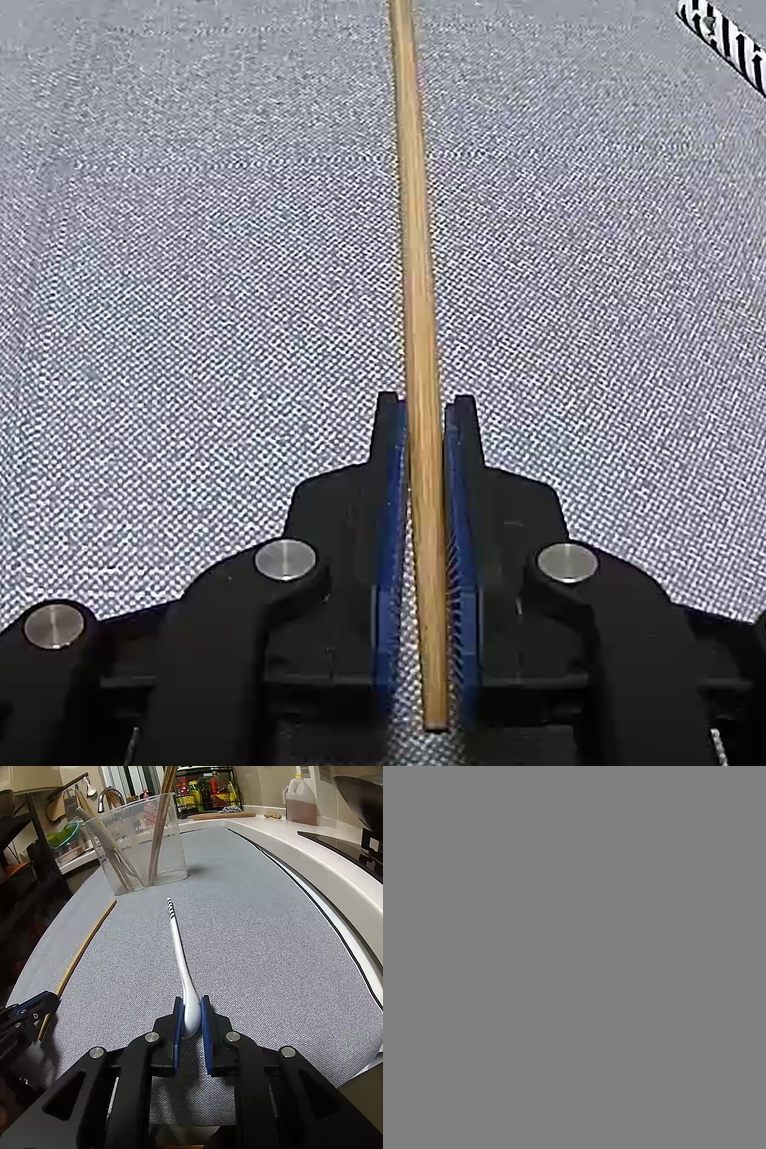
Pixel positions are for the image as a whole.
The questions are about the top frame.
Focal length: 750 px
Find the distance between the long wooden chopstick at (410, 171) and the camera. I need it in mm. 169 millimeters
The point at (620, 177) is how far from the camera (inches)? 6.9 inches
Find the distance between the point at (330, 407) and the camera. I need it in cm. 13.7 centimeters
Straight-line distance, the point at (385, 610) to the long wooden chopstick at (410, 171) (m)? 0.116 meters
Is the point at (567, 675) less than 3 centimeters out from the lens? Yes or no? No
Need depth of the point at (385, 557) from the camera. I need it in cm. 9.0 centimeters
